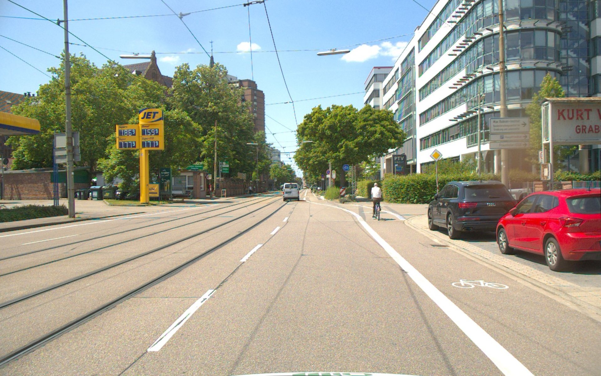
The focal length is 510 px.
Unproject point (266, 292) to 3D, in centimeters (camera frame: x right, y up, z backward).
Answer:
(-56, -149, -736)

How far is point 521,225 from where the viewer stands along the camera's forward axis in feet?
36.3

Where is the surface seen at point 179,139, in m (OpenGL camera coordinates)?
(-13.61, 4.68, -54.64)

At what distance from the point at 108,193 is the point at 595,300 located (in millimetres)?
52629

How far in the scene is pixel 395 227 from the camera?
1956 centimetres

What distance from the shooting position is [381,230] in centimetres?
1821

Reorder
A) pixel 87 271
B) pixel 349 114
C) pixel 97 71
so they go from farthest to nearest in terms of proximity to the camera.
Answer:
1. pixel 97 71
2. pixel 349 114
3. pixel 87 271

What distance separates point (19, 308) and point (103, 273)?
105 inches

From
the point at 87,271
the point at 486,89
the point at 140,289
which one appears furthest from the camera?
the point at 486,89

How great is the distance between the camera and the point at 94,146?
63.1 m

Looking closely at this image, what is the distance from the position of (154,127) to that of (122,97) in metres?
29.2

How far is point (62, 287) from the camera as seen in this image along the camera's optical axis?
777 cm

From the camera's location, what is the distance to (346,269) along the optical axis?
9.72 metres

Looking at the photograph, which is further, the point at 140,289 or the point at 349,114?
the point at 349,114

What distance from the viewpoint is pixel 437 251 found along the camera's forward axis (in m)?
12.6

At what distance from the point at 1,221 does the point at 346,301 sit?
23035 mm

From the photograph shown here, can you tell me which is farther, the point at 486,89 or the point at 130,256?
the point at 486,89

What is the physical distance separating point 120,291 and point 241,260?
3.30 m

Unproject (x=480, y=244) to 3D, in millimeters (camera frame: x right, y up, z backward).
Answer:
(4784, -1550, -13819)

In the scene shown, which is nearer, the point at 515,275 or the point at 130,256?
the point at 515,275

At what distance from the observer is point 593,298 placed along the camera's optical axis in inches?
279

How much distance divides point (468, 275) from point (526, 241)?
8.22 feet

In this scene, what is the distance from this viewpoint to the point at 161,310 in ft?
20.6
